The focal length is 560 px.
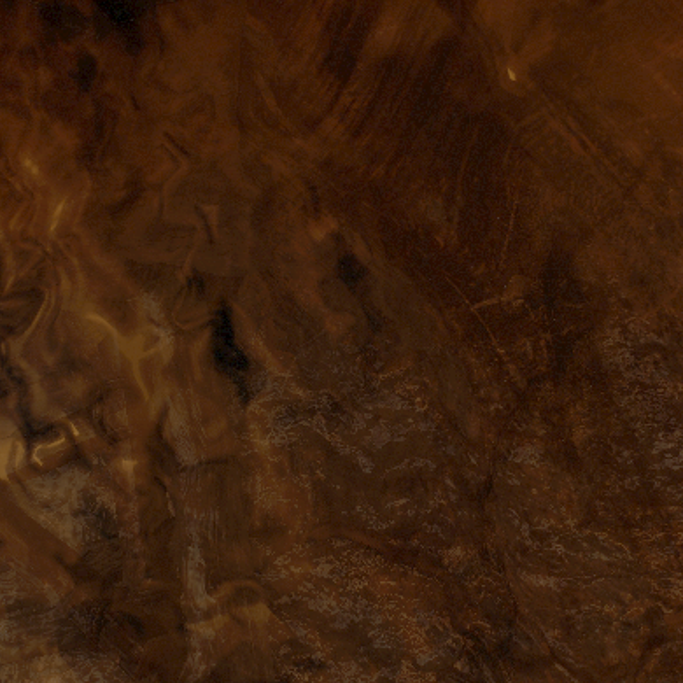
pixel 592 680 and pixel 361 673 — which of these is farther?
pixel 361 673

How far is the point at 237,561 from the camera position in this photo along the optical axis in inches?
102

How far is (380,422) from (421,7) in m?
1.91

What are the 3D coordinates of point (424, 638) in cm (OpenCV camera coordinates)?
(41, 147, 277)

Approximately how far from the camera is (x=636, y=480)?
2.40m

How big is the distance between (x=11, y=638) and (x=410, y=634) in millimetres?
2373

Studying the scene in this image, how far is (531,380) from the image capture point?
2.40m

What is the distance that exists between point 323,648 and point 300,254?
210 cm

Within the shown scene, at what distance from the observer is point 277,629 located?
3.10m

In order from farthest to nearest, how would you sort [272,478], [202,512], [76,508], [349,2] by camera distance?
[76,508] > [272,478] > [202,512] > [349,2]

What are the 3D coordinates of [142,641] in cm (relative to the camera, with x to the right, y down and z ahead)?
(-88, 133, 246)

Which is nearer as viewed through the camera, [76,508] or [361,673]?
[361,673]

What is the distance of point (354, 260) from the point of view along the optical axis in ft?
8.95

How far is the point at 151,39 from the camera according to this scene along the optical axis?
1.79m

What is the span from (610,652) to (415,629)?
905mm

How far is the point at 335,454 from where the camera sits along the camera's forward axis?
307 centimetres

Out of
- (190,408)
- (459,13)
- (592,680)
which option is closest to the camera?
(459,13)

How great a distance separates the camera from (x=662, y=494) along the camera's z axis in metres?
2.36

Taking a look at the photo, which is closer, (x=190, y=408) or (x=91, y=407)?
(x=190, y=408)

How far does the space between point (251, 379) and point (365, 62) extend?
1995 mm

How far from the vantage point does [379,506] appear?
2937 mm

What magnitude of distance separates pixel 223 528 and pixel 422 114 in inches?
78.5

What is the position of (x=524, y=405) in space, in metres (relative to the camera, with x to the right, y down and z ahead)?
(0.77, 0.27, 2.37)
